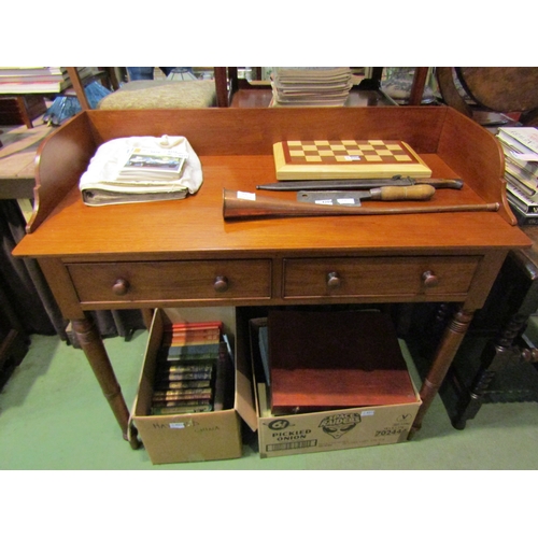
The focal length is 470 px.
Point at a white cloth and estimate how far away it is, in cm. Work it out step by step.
Position in the image: (118, 158)
Edges: (81, 177), (200, 164)
Span in the image = √((200 - 81)² + (177 - 164)²) = 120 px
Actual span ≈ 25.4 cm
Depth = focal length × actual span / span in the image = 470 × 25.4 / 120 = 99.5 cm
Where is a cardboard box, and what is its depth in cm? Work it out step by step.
Position in the image: (324, 422)
Edges: (257, 411), (408, 433)
Span in the image = √((408 - 257)² + (433 - 411)²) = 153 px
Actual span ≈ 38.1 cm
Depth = focal length × actual span / span in the image = 470 × 38.1 / 153 = 117.0 cm
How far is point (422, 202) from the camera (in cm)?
99.1
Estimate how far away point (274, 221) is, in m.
0.939
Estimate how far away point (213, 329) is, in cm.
138.6
